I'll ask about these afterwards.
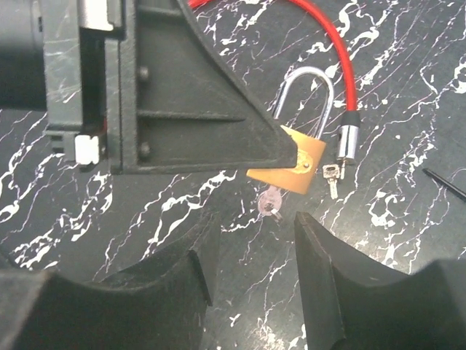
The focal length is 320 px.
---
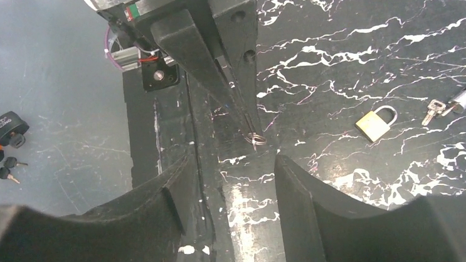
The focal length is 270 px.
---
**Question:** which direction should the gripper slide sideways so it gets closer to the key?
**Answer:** Right.

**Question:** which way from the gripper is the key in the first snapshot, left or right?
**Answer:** Right.

